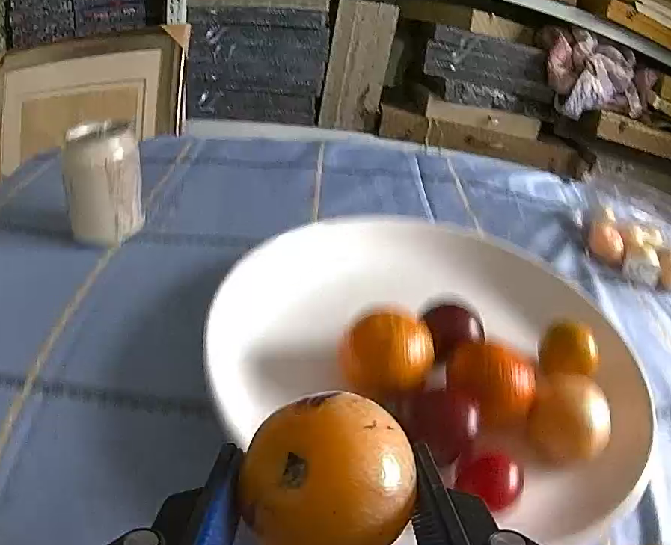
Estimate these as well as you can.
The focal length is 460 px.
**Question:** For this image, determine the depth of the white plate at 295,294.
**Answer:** 28 cm.

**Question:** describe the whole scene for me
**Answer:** A gripper is holding an orange round fruit with dark marks over a white dish of orange, red and dark red fruits. The dish sits on a blue cloth with a pale can to the left and a clear bag of round items to the right. Behind are a picture frame, stacked dark boxes or cases, wooden pieces and a bundled pinkish cloth.

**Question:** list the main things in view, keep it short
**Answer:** gripper, fruits, white dish, can, clear bag, blue cloth, picture frame, stacked boxes, bundled cloth

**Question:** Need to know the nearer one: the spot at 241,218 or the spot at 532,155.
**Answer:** The spot at 241,218.

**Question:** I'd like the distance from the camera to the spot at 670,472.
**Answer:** 21 cm.

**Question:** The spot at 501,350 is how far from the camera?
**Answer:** 21 cm.

